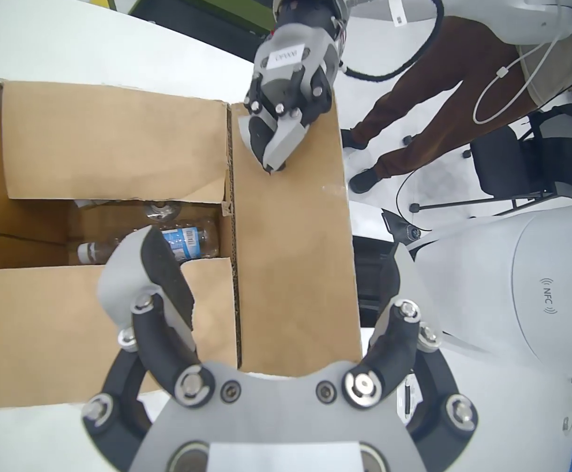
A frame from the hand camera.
The scene depth at the spot at (231, 190) is 254 mm.
Of the two, the spot at (383, 93) and the spot at (116, 264), the one nearest the camera is the spot at (116, 264).
The depth gap between the spot at (128, 57) and the farther spot at (346, 78) is 959 mm.
The vector from the spot at (346, 78) to the spot at (128, 57) has a length of 1321 mm.
In this image, the depth of the spot at (69, 422) is roughly 279 mm.
